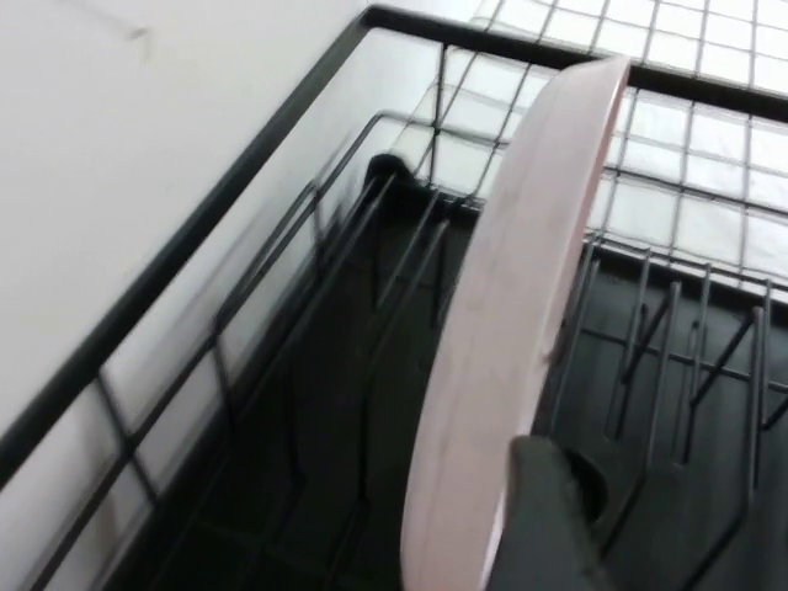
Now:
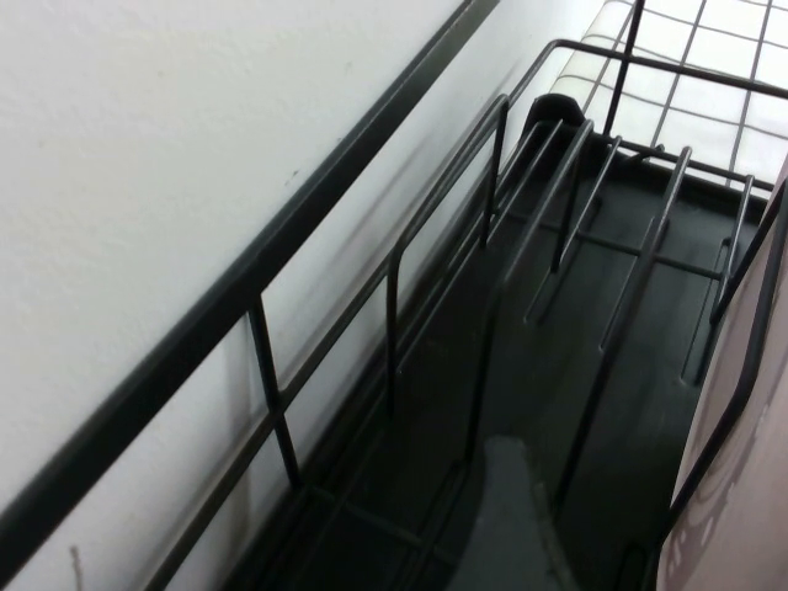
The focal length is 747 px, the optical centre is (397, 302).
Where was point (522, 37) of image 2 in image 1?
[351, 112]
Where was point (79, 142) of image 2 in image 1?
out of view
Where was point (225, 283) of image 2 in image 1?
[69, 367]
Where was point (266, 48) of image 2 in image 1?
[89, 198]
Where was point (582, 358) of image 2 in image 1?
[404, 382]
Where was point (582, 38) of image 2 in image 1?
[424, 91]
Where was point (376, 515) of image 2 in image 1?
[226, 525]
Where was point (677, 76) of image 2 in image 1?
[503, 125]
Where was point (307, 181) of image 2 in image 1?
[138, 277]
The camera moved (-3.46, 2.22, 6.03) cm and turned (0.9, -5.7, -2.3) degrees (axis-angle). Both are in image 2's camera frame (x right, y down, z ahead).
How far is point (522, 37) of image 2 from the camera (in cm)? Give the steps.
Same point in image 1: (351, 112)
Lens distortion: small
With the camera's turn undone = (351, 112) rotated by (-0.9, 5.7, 2.3) degrees = (433, 124)
Parallax in x = 433 - 522 = -89 px
Pixels from centre = 433 - 397 = 36 px
Depth = (focal length × move right - pixels from centre × move ahead) / parallax = (747 × (-3.46) - 36 × 6.03) / (-89) = (-2584.62 - 217.08) / (-89) = -2801.7 / (-89) = 31.5 cm
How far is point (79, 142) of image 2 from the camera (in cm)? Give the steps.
Same point in image 1: out of view, so can't triangulate
Estimated depth ≈ 11.1 cm
